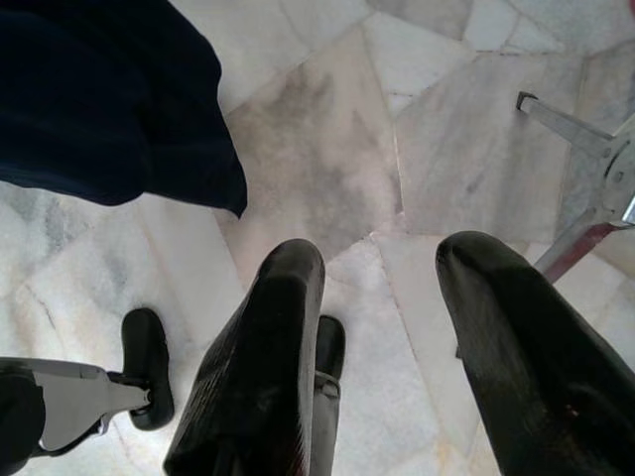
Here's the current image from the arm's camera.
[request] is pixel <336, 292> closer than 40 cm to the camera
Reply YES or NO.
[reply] NO.
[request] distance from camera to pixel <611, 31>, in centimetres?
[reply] Approximately 65.0 cm.
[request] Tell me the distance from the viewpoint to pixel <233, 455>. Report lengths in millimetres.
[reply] Approximately 82 mm.
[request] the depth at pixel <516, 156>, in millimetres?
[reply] Approximately 651 mm.
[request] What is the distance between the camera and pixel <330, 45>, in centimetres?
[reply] Approximately 68.2 cm.
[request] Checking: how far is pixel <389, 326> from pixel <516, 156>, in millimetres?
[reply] Approximately 347 mm.
